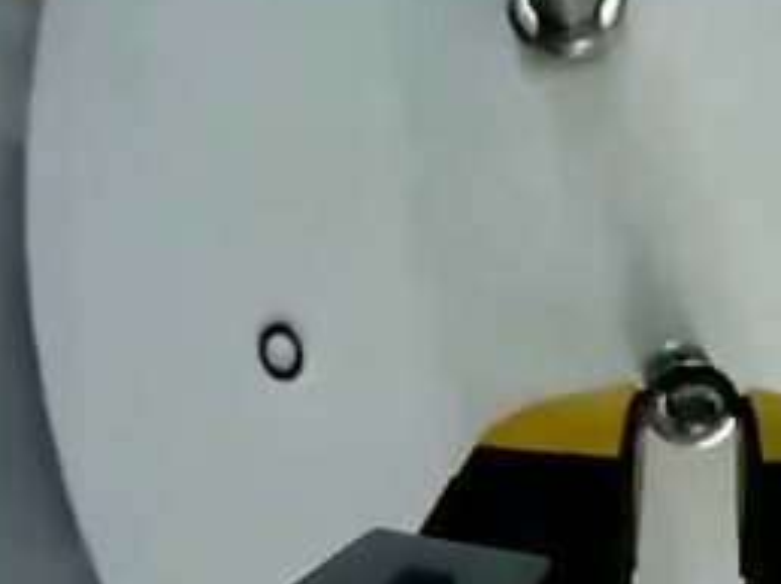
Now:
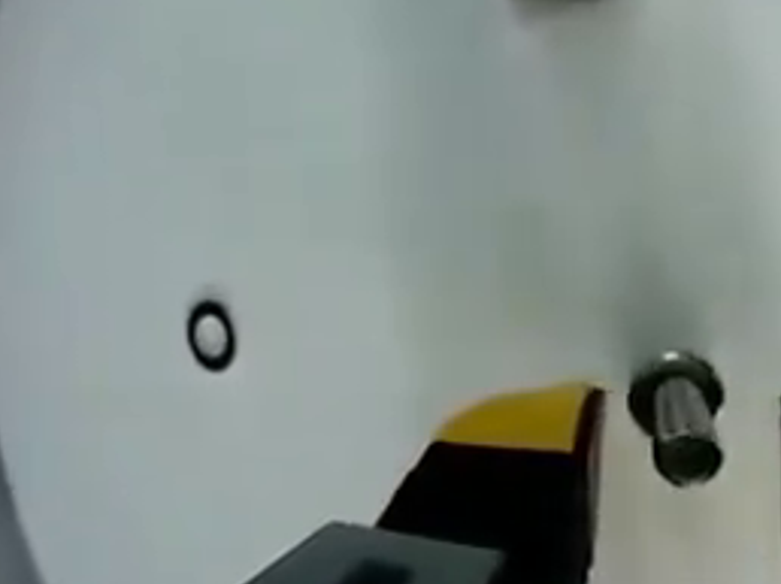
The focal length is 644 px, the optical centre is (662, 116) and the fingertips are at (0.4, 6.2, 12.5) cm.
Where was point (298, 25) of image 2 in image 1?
[333, 84]
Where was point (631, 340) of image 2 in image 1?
[641, 350]
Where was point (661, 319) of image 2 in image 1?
[666, 331]
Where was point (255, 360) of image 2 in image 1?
[323, 371]
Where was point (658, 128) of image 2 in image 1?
[650, 169]
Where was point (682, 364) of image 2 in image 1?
[696, 370]
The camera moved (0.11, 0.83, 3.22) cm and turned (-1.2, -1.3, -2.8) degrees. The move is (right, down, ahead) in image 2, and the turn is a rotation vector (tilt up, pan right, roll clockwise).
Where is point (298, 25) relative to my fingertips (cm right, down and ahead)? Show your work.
Match in image 1: (333, 84)
Lens distortion: too large to triangulate
Depth by eye ≈ 16.0 cm
Right of the camera ≈ -10.3 cm
Down from the camera ≈ -2.6 cm
From the fingertips = (right, down, depth) − fingertips = (-10.3, -2.6, 16.0) − (0.4, 6.2, 12.5) = (-10.7, -8.8, 3.5) cm
Is that point where the fingertips would close? no
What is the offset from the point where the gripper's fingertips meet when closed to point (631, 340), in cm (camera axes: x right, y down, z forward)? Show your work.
Match in image 1: (641, 350)
Lens distortion: too large to triangulate
Depth by eye ≈ 13.9 cm
Right of the camera ≈ -0.7 cm
Down from the camera ≈ 5.1 cm
From the fingertips = (right, down, depth) − fingertips = (-0.7, 5.1, 13.9) − (0.4, 6.2, 12.5) = (-1.1, -1.1, 1.4) cm
Is that point where the fingertips would close? maybe
